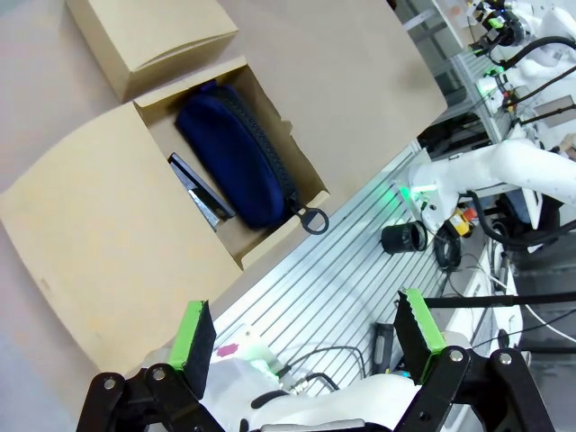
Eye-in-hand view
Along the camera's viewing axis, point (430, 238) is 98.3 cm out.
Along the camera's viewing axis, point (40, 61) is 33.8 cm out.
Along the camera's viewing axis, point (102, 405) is 7.5 cm out.
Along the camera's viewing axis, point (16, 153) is 31.7 cm out.
